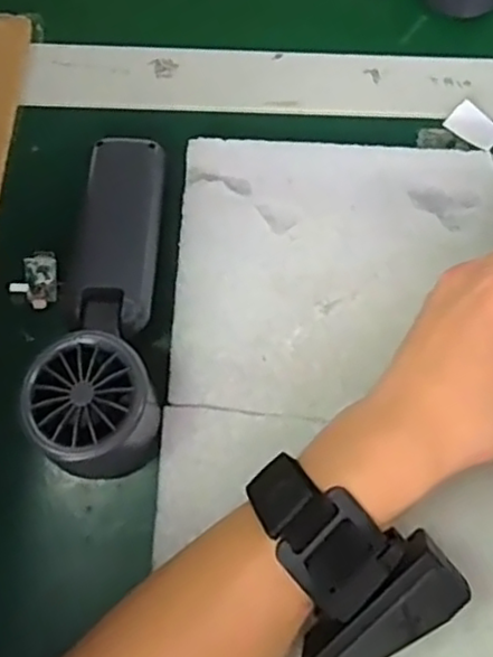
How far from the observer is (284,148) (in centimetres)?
36.9

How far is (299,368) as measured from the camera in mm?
354

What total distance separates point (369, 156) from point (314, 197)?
0.039 meters

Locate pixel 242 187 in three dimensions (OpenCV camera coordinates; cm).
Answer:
(-0.3, -7.6, 36.7)

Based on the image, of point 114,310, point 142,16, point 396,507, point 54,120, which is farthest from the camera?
point 142,16

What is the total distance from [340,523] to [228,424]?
87 mm

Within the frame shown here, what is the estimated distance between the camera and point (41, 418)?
12.04 inches

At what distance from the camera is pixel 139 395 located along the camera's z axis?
1.012 ft

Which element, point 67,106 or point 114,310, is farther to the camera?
point 67,106

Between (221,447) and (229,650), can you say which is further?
(221,447)

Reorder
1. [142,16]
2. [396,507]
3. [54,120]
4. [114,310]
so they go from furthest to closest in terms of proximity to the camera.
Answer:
[142,16]
[54,120]
[114,310]
[396,507]

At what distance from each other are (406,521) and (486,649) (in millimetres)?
59

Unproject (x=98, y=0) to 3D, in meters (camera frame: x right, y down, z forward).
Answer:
(-0.108, -0.236, 0.474)

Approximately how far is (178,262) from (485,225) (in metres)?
0.165

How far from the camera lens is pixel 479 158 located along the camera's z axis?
0.375 m

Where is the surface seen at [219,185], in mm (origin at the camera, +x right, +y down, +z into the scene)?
(-14, -77, 367)

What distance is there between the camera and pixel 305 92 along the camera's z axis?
1.285 ft

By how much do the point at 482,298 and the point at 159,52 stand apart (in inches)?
9.27

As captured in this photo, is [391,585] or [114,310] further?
[114,310]

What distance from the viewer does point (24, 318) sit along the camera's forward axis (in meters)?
0.366

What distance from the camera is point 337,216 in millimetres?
364

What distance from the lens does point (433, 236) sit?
1.208ft

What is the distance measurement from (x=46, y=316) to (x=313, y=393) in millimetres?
140
